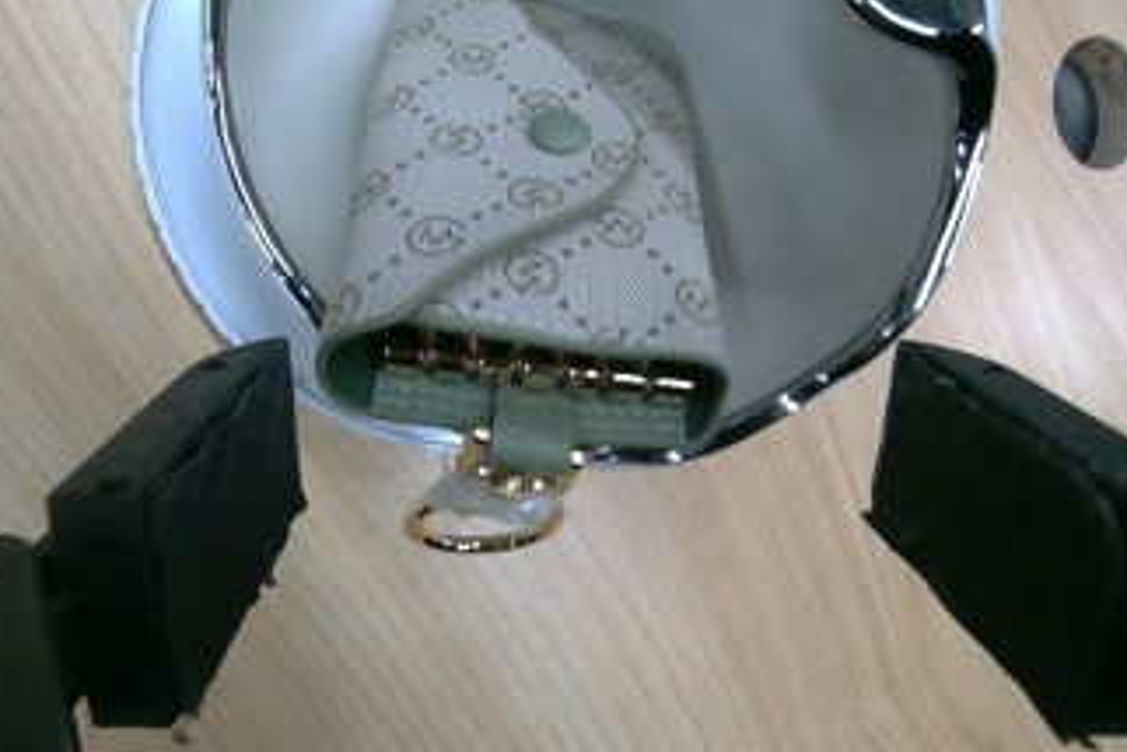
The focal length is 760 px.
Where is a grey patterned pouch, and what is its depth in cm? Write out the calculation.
Pixel: (523, 306)
Opposite edges: (363, 180), (704, 256)
Size in the image = sqrt((704 - 363)^2 + (256 - 180)^2) = 349 px
Physical size ≈ 5.6 cm
Distance from the camera = focal length * physical size / size in the image = 760 * 5.6 / 349 = 12.2 cm
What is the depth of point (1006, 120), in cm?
26.6
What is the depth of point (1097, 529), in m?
0.065
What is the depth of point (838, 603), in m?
0.247
